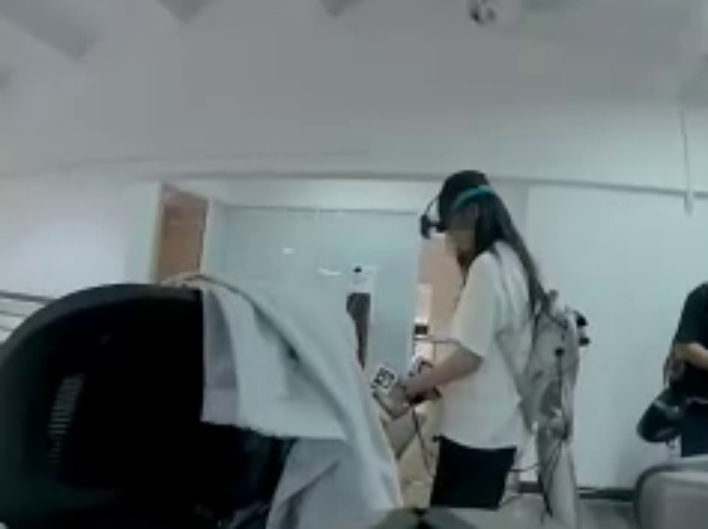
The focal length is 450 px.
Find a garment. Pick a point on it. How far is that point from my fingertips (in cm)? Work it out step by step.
Where the fingertips would meet: at (447, 493), depth ~ 11.0 cm
Garment: at (482, 413), depth ~ 131.1 cm
Forward = object depth - fingertip depth = 131.1 - 11.0 = 120.1 cm
Right of the fingertips ~ 19.0 cm
Down from the fingertips ~ 32.8 cm
Distance = sqrt(forward**2 + right**2 + down**2) = sqrt(120.1**2 + 19.0**2 + 32.8**2) = 125.9 cm
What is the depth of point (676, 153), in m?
2.858
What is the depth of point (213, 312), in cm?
25.4
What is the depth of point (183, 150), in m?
3.655
